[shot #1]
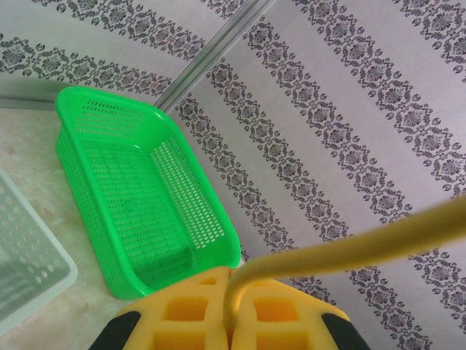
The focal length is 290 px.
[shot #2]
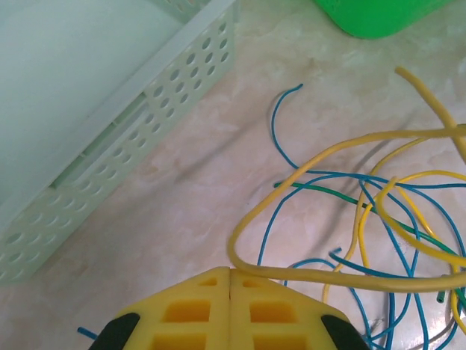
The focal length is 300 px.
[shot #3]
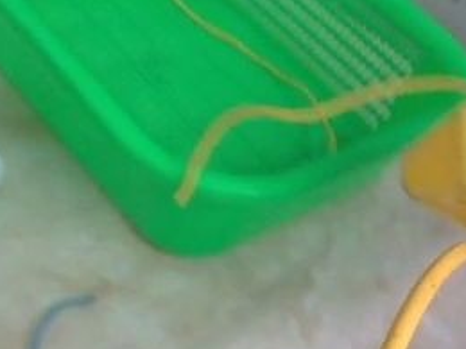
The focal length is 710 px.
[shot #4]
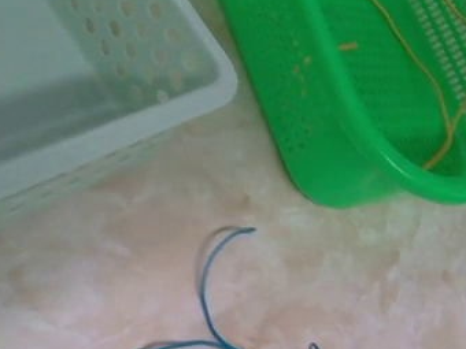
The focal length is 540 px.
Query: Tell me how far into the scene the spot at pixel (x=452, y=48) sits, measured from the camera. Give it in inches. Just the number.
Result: 18.2
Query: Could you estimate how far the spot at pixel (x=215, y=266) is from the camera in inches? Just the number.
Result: 11.5
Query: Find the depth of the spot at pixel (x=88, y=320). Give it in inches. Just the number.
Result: 9.7
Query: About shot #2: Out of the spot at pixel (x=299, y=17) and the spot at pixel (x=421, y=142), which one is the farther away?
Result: spot at pixel (x=299, y=17)
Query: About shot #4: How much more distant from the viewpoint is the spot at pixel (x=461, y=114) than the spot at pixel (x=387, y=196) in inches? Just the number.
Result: 5.4
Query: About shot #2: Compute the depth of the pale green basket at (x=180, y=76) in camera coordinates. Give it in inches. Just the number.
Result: 7.4
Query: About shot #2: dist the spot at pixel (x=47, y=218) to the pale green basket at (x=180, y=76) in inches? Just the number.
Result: 4.7
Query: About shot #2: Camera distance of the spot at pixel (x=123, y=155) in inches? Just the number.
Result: 7.7
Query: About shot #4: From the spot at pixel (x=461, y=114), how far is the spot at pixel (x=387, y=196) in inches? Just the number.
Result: 7.2
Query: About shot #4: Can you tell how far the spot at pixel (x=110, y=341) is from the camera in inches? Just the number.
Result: 9.7
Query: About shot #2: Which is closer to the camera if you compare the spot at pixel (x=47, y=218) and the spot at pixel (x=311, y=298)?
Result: spot at pixel (x=311, y=298)
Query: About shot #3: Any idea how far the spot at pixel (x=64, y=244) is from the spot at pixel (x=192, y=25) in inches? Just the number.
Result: 9.5
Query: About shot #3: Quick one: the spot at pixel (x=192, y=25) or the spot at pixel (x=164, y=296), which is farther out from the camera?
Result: spot at pixel (x=192, y=25)
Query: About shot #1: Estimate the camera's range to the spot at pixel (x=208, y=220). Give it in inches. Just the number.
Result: 22.6
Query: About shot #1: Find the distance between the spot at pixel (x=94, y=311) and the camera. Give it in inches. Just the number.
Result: 15.1
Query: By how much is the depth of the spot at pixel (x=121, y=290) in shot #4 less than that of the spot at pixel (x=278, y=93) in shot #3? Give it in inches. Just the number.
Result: 10.9
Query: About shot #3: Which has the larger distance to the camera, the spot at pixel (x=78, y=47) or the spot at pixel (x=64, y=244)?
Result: spot at pixel (x=78, y=47)
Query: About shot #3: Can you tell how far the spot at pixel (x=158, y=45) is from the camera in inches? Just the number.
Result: 21.5
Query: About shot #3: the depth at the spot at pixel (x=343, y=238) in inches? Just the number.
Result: 17.9
